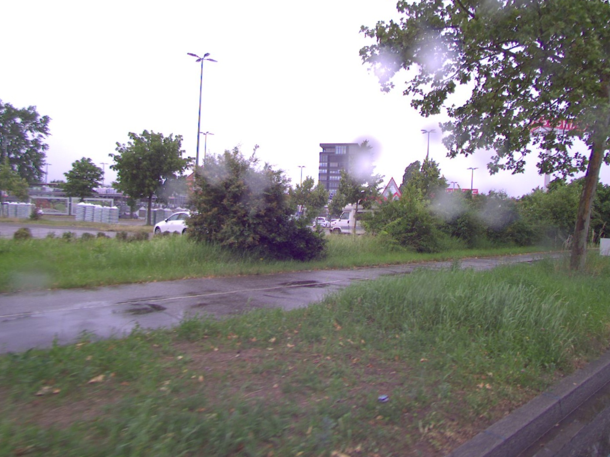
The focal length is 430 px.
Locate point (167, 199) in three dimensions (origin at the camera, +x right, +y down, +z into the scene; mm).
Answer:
(-10373, -2143, 32094)

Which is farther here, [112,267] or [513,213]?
[513,213]

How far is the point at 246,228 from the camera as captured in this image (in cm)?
1258

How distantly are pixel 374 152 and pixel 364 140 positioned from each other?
3.30 feet

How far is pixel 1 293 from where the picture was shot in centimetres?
742

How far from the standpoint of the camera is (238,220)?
1270 centimetres

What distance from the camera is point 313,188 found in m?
56.4

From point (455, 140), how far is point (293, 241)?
5.70m

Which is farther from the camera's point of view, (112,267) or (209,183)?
(209,183)

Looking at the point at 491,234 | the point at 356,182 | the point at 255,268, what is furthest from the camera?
the point at 356,182

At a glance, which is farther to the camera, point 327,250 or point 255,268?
point 327,250

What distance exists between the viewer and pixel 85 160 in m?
54.5

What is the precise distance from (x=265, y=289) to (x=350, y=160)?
20654 millimetres

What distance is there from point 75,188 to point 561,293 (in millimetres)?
57015

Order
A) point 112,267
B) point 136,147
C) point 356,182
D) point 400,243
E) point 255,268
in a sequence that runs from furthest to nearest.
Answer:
point 136,147 → point 356,182 → point 400,243 → point 255,268 → point 112,267

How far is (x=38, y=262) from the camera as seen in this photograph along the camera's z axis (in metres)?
9.53

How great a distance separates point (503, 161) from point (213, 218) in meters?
9.22

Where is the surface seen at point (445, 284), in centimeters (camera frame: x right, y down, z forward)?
(193, 74, 599)

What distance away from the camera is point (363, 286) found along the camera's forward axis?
729cm

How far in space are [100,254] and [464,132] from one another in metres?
9.64

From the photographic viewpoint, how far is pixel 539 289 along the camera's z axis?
20.5ft

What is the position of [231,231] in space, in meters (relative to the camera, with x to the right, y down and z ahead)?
(-2.15, 0.07, 12.43)

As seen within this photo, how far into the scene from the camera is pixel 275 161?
45.2ft
